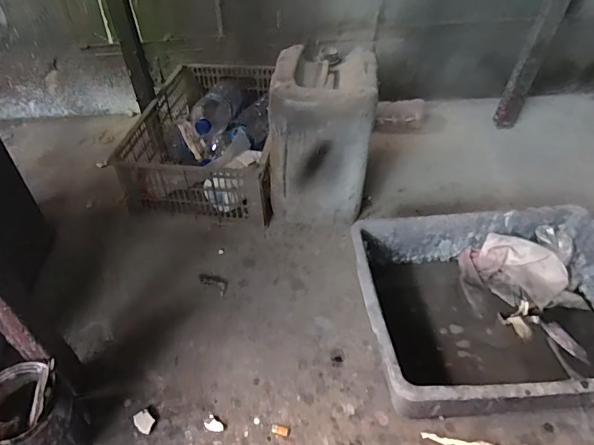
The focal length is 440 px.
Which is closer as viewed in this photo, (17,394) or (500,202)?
(17,394)

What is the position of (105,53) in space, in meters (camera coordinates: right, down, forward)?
(-0.508, -0.449, 1.134)

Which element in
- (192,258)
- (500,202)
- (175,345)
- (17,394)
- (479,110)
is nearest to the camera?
(17,394)

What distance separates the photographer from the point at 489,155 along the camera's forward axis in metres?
1.065

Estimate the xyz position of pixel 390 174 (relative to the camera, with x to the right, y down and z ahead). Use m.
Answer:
(0.216, -0.110, 1.048)

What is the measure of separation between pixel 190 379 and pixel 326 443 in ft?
0.741

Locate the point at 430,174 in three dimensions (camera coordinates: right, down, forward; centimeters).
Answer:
(30.0, -11.0, 103.4)

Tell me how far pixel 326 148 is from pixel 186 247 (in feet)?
1.145

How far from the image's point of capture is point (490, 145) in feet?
3.599

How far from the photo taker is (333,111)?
727 millimetres

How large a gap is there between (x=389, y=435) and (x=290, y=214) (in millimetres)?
438

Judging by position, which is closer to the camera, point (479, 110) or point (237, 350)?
point (237, 350)

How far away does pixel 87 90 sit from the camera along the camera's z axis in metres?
1.205

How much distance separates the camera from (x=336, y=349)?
71.7cm

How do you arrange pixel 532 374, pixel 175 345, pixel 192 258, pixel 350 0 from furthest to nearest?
pixel 350 0
pixel 192 258
pixel 175 345
pixel 532 374

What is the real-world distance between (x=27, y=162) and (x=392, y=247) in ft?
3.088

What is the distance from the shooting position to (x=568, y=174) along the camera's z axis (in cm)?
105.5

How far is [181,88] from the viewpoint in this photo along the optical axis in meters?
1.159

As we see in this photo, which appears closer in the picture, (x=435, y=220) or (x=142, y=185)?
(x=435, y=220)

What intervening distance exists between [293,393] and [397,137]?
28.45 inches

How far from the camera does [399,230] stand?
2.507 feet

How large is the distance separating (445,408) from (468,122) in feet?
2.585

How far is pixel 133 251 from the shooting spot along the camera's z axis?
878mm
